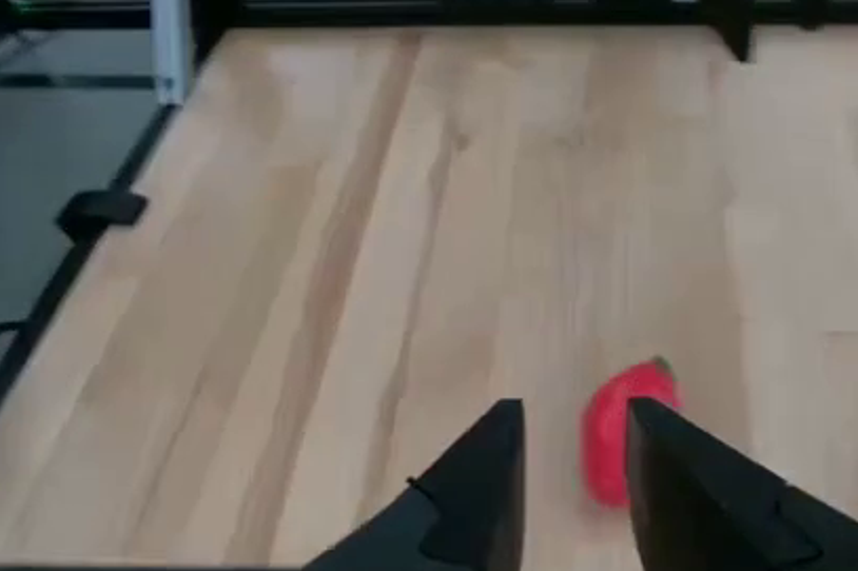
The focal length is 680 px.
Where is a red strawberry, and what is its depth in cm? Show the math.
Location: (646, 380)
Edge pixels: (588, 488), (660, 359)
Size in the image = sqrt((660 - 588)^2 + (488 - 359)^2) = 148 px
True size: about 7.1 cm
Depth = focal length * true size / size in the image = 680 * 7.1 / 148 = 32.6 cm
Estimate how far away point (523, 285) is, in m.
0.415
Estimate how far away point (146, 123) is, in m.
0.573
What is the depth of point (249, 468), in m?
0.354
